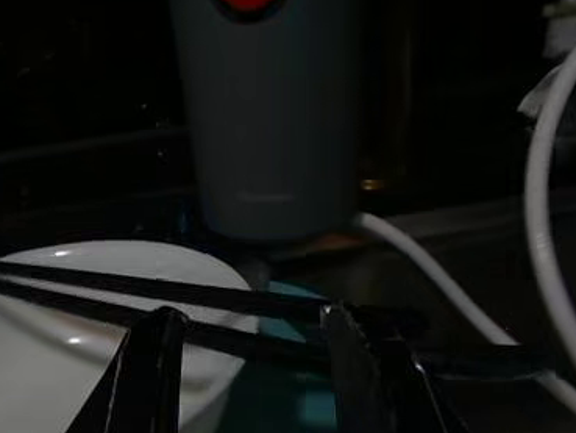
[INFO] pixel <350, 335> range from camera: 0.096 m.
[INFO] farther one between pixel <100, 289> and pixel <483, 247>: Pixel <483, 247>.
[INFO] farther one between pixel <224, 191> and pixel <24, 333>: Pixel <224, 191>.
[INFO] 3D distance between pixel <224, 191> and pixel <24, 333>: 0.170 m.
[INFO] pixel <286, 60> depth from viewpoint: 0.365 m.
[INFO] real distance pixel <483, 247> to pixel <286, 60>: 0.207 m.
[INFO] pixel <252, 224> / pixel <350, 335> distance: 0.309 m.
